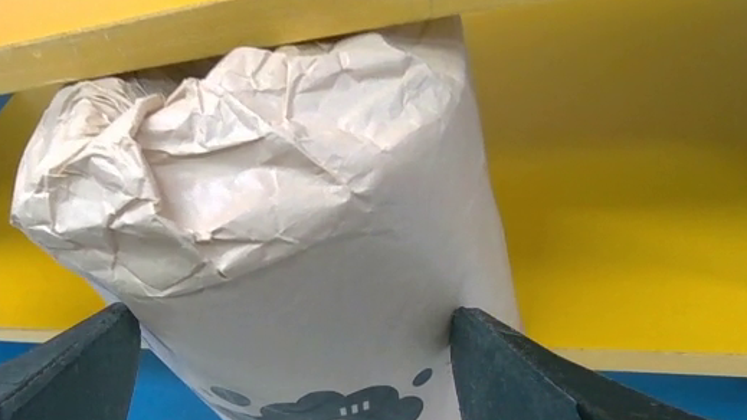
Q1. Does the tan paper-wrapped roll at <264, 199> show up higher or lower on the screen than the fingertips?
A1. higher

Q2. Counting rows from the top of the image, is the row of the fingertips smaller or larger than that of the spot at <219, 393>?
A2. smaller

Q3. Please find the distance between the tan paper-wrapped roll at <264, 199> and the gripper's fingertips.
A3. 2.0 inches

